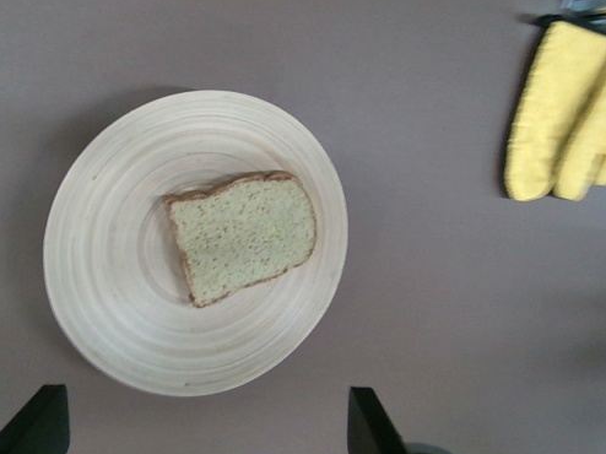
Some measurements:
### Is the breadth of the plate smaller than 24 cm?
no

